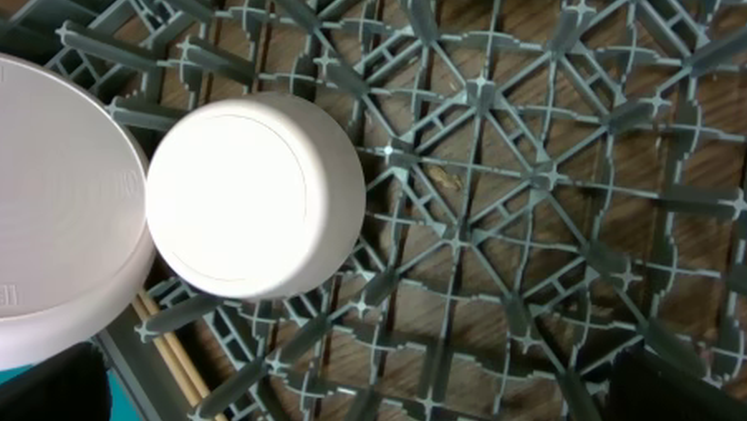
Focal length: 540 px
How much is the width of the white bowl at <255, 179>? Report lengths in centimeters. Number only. 11.1
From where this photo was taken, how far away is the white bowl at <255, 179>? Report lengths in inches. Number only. 10.3
